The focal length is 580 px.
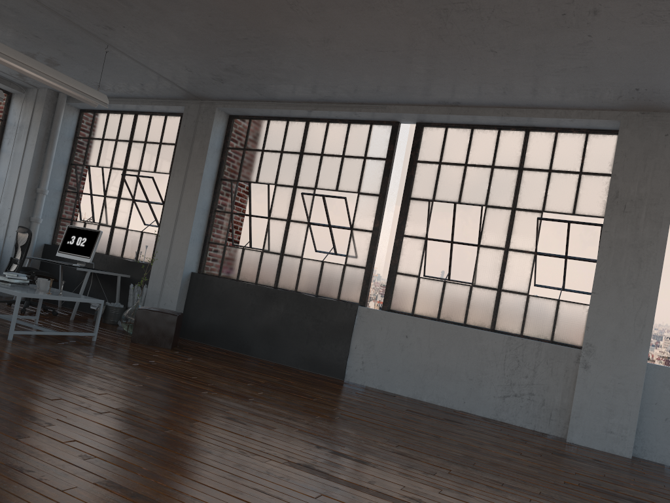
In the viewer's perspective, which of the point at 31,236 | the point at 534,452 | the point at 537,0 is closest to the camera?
the point at 537,0

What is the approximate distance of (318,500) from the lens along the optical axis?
109 inches

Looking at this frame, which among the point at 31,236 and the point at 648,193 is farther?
the point at 31,236

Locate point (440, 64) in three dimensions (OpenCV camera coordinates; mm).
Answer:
(982, -1899, 5426)

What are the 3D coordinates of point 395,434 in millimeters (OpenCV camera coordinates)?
(466, 1284, 4468)

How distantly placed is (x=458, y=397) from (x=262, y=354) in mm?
2517

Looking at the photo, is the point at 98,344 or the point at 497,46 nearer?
the point at 497,46

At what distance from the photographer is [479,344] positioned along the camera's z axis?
6189 millimetres

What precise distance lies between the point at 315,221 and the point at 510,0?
3794 millimetres

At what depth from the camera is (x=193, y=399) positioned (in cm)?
435

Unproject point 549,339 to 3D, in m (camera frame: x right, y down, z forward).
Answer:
(2.23, 0.75, 6.03)

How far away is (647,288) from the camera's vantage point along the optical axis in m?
5.41

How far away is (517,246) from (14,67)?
17.9ft

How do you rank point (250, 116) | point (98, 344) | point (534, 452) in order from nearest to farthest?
point (534, 452), point (98, 344), point (250, 116)

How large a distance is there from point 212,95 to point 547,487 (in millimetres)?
6204

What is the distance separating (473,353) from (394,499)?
3457 mm

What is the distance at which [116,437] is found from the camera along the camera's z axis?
3110 mm

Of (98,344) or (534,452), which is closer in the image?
(534,452)

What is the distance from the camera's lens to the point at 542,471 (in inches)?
165

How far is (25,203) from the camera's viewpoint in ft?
29.3

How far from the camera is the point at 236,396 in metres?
4.74

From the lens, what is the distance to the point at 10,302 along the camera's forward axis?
7518 mm

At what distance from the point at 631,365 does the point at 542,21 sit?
3.18 metres
